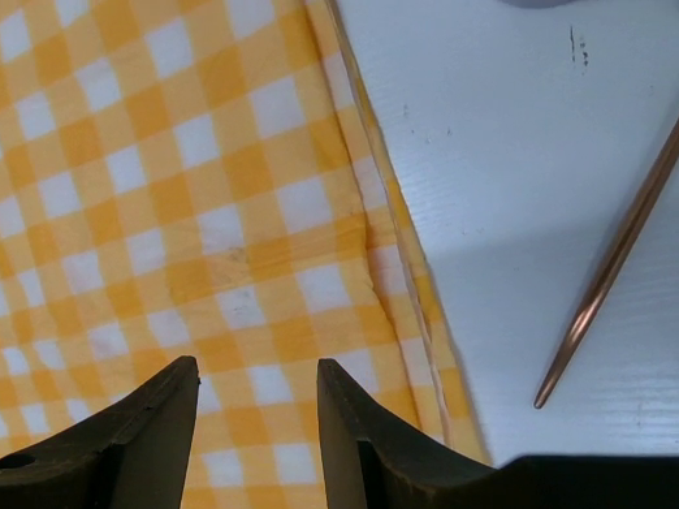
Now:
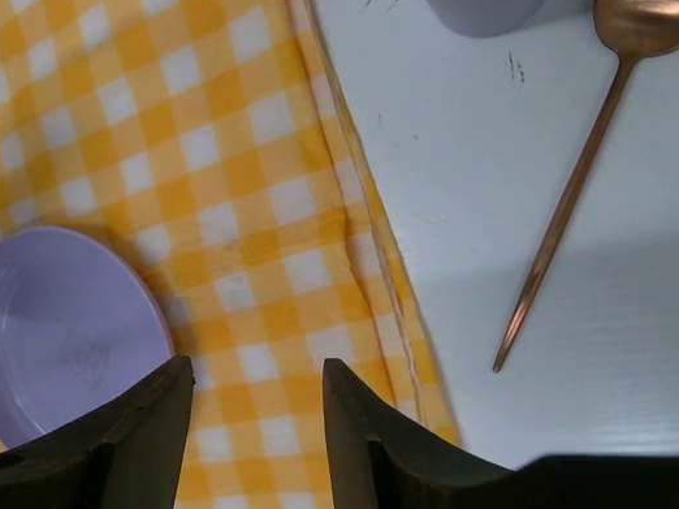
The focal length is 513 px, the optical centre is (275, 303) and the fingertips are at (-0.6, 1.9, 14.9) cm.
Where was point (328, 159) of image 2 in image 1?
[345, 157]
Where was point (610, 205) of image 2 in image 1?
out of view
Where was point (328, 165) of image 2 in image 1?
[345, 164]
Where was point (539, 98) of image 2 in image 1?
[605, 86]
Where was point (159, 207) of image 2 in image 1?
[152, 209]
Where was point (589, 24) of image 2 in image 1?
out of view
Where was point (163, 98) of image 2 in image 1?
[151, 82]
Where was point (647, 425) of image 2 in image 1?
out of view
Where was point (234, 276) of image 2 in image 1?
[240, 290]
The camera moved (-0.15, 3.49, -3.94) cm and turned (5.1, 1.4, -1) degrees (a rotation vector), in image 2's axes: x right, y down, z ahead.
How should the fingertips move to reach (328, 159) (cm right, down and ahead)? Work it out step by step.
Match in image 1: (345, 157)
Lens distortion: small
Without the rotation = (345, 157) rotated by (-5.1, -1.4, 1) degrees = (333, 207)
Shift in y = 207 - 159 = 48 px
Pixels from centre = 207 - 303 = -96 px
Depth = (focal length × move down - pixels from centre × move ahead) / shift = (513 × 3.49 - (-96) × (-3.94)) / 48 = (1790.37 - 378.24) / 48 = 1412.13 / 48 = 29.4 cm
Right of the camera = (x - centre x) × depth / focal length = (328 - 275) × 29.4 / 513 = 3.0 cm
Down from the camera = (y - centre y) × depth / focal length = (159 - 303) × 29.4 / 513 = -8.3 cm
From the fingertips = (right, down, depth) - fingertips = (3.0, -8.3, 29.4) - (-0.6, 1.9, 14.9) = (3.6, -10.2, 14.5) cm
Between the fingers? no
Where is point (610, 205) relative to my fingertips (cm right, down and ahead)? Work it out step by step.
Match in image 1: out of view, so can't triangulate
Depth by eye ≈ 24.7 cm
Right of the camera ≈ 16.4 cm
Down from the camera ≈ -4.8 cm
From the fingertips = (right, down, depth) - fingertips = (16.4, -4.8, 24.7) - (-0.6, 1.9, 14.9) = (17.0, -6.7, 9.8) cm
Between the fingers? no
